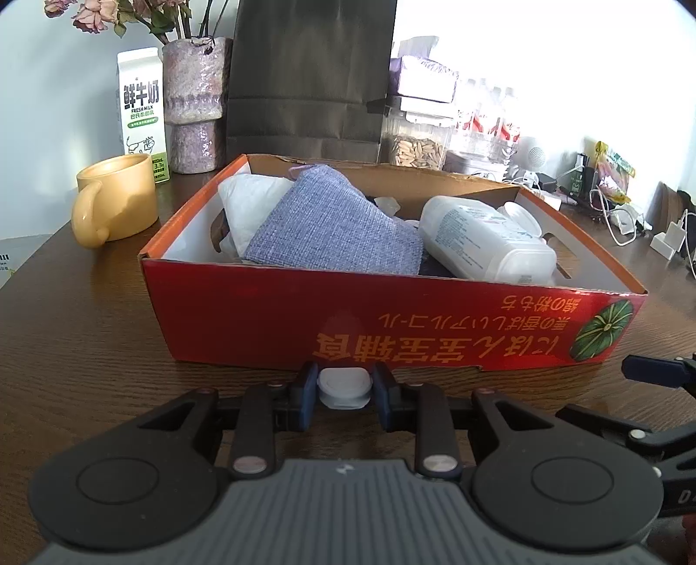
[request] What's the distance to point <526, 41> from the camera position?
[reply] about 18.5 inches
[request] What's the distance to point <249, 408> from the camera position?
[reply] about 3.3 inches
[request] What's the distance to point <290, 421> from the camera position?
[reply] about 3.8 inches
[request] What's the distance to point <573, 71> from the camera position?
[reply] about 19.8 inches
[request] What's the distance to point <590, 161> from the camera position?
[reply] about 24.9 inches
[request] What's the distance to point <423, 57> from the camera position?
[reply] about 16.1 inches
